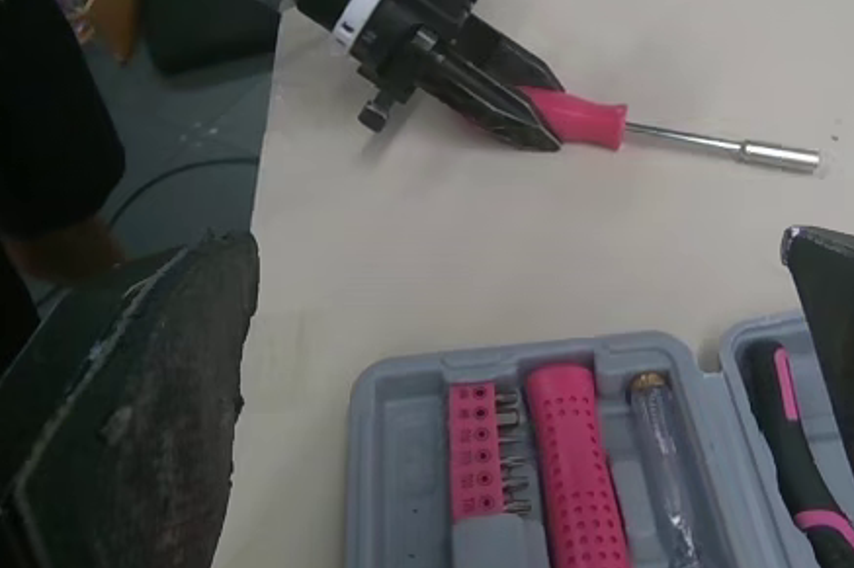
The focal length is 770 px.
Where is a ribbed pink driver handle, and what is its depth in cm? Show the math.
Position in the image: (575, 490)
Edges: (545, 512), (617, 502)
Size in pixels = sqrt((617 - 545)^2 + (512 - 502)^2) = 73 px
Actual size: about 2.2 cm
Distance = focal length * actual size / size in pixels = 770 * 2.2 / 73 = 23.2 cm
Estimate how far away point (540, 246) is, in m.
0.33
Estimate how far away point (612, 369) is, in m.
0.27
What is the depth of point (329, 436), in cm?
27.4
